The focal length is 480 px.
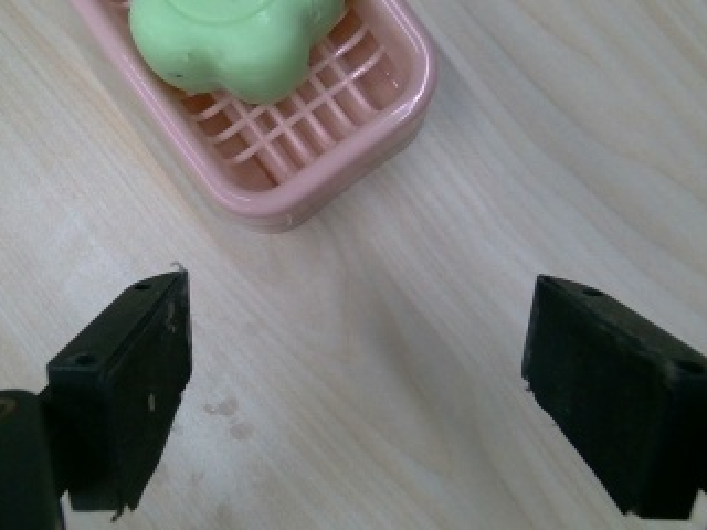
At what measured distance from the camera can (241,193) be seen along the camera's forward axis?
0.15 metres

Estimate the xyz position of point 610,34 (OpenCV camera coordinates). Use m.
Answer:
(0.094, -0.085, 0.184)

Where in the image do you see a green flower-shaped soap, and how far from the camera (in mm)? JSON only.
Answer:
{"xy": [228, 38], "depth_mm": 128}

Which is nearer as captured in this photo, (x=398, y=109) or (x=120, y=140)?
(x=398, y=109)

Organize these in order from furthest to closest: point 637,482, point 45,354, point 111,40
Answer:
point 45,354 > point 111,40 > point 637,482

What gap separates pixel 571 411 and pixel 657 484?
1.8cm

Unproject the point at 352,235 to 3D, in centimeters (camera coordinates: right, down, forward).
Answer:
(-0.1, -1.1, 18.0)

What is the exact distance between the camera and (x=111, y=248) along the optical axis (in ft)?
0.58

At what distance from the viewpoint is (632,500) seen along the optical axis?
0.239 feet

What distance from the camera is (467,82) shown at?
0.18m

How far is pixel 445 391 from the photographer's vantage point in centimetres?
18.0

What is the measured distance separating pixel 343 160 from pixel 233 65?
0.04 metres

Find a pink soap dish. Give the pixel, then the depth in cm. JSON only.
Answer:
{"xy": [363, 126], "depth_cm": 15.0}

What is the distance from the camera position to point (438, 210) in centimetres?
18.1

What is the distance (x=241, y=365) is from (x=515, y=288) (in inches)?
4.14

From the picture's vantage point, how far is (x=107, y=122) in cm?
17.8

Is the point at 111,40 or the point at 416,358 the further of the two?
the point at 416,358

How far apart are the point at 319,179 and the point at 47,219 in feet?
0.37

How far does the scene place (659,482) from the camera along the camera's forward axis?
7.0 cm
